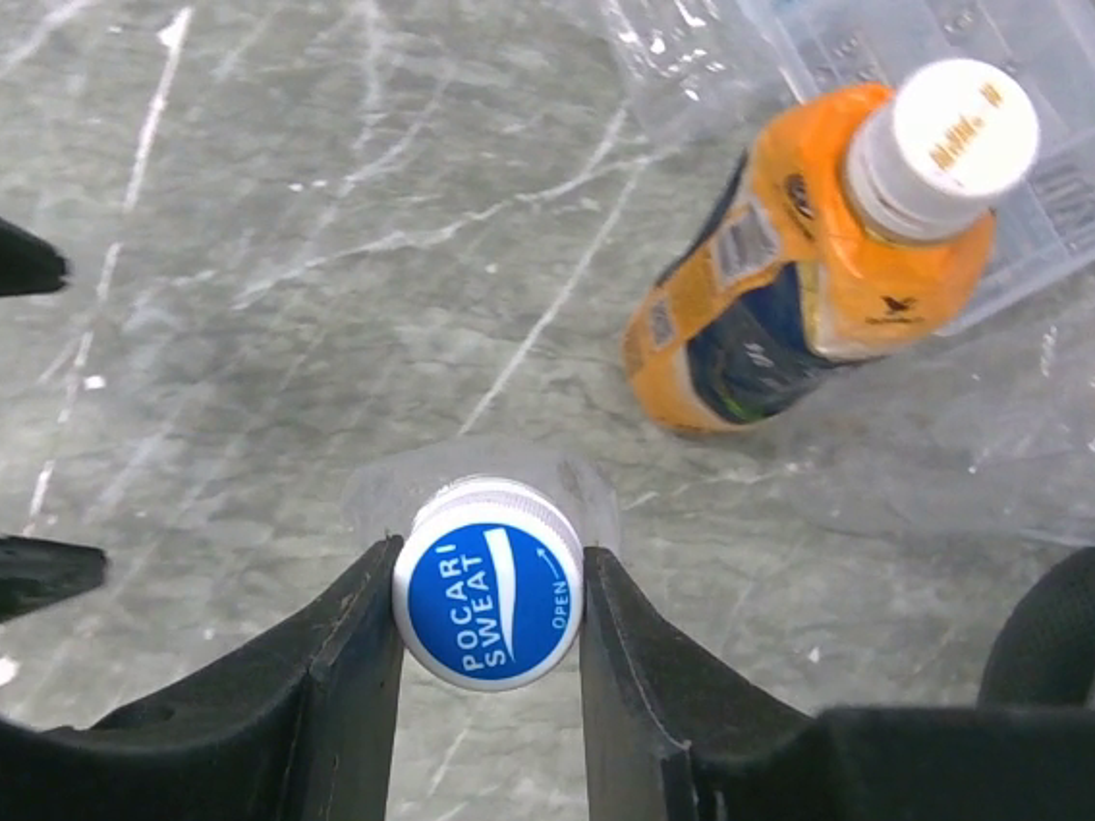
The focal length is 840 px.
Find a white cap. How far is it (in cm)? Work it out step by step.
Location: (945, 145)
Edges: (893, 101), (995, 204)
Span in the image = √((995 − 893)² + (204 − 101)²) = 145 px
True span ≈ 2.8 cm
Distance from the camera = focal length × true span / span in the image = 840 × 2.8 / 145 = 16.2 cm
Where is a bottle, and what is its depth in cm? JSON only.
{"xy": [831, 265], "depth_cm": 18.9}
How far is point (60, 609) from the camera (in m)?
0.348
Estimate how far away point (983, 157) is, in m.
0.160
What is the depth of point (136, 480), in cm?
35.6
